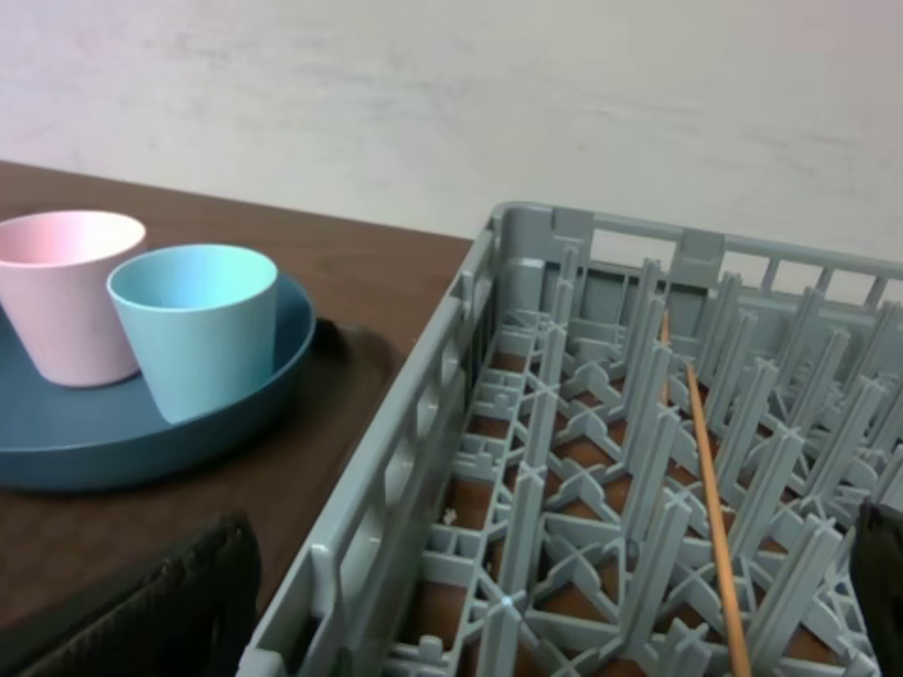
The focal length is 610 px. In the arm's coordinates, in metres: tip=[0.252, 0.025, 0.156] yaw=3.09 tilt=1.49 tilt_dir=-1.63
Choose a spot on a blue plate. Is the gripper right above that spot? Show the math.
Blue plate: pixel (2, 424)
Going straight down, the gripper lands: below the picture
Offset right in the picture ~ -0.270 m
Offset up in the picture ~ 0.184 m
Picture right, in the arm's axes = (cos(yaw), sin(yaw)) = (cos(3.09), sin(3.09)) = (-0.999, 0.052)
Picture up, in the arm's axes = (-sin(yaw), cos(yaw)) = (-0.052, -0.999)
Move = offset right * picture right + offset up * picture up = -0.270 * (-0.999, 0.052) + 0.184 * (-0.052, -0.999) = (0.260, -0.198) m
Goal = tip + move = (0.252, 0.025) + (0.260, -0.198) = (0.512, -0.173) m
Length of the move = sqrt(0.260**2 + (-0.198)**2) = 0.327 m
Lined up (within 0.02 m)? 0.327 >= 0.02, so no
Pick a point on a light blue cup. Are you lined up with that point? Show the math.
Light blue cup: pixel (194, 290)
Going straight down, the gripper lands: below the picture
Offset right in the picture ~ -0.188 m
Offset up in the picture ~ 0.239 m
Picture right, in the arm's axes = (cos(yaw), sin(yaw)) = (cos(3.09), sin(3.09)) = (-0.999, 0.052)
Picture up, in the arm's axes = (-sin(yaw), cos(yaw)) = (-0.052, -0.999)
Move = offset right * picture right + offset up * picture up = -0.188 * (-0.999, 0.052) + 0.239 * (-0.052, -0.999) = (0.175, -0.249) m
Goal = tip + move = (0.252, 0.025) + (0.175, -0.249) = (0.427, -0.224) m
Length of the move = sqrt(0.175**2 + (-0.249)**2) = 0.304 m
Lined up (within 0.02 m)? 0.304 >= 0.02, so no
